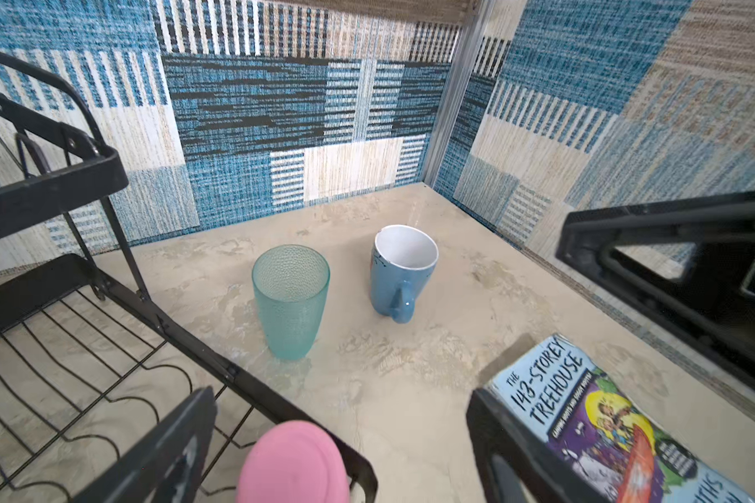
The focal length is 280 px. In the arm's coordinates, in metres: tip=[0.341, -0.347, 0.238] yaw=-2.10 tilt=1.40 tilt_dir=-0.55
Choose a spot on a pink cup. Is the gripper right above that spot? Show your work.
Pink cup: pixel (292, 461)
Going straight down, the gripper lands at: (322, 490)
Gap right in the image: about -0.017 m
Gap up in the image: about 0.011 m
Image right, in the arm's axes = (cos(yaw), sin(yaw)) = (cos(-2.10), sin(-2.10)) = (-0.505, -0.863)
Image up, in the arm's axes = (-sin(yaw), cos(yaw)) = (0.863, -0.505)
Move = gap right * image right + gap up * image up = -0.017 * (-0.505, -0.863) + 0.011 * (0.863, -0.505) = (0.018, 0.009) m
New position = tip + move = (0.341, -0.347) + (0.018, 0.009) = (0.359, -0.338) m
Distance to move = sqrt(0.018^2 + 0.009^2) = 0.02012 m
Lined up (within 0.02 m)? 0.02012 >= 0.02, so no
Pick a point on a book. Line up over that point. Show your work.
Book: pixel (585, 418)
Going straight down, the gripper lands at: (322, 490)
Gap right in the image: about 0.282 m
Gap up in the image: about 0.088 m
Image right, in the arm's axes = (cos(yaw), sin(yaw)) = (cos(-2.10), sin(-2.10)) = (-0.505, -0.863)
Image up, in the arm's axes = (-sin(yaw), cos(yaw)) = (0.863, -0.505)
Move = gap right * image right + gap up * image up = 0.282 * (-0.505, -0.863) + 0.088 * (0.863, -0.505) = (-0.066, -0.288) m
New position = tip + move = (0.341, -0.347) + (-0.066, -0.288) = (0.275, -0.635) m
Distance to move = sqrt((-0.066)^2 + (-0.288)^2) = 0.295 m
Lined up already (within 0.02 m)? 0.295 >= 0.02, so no
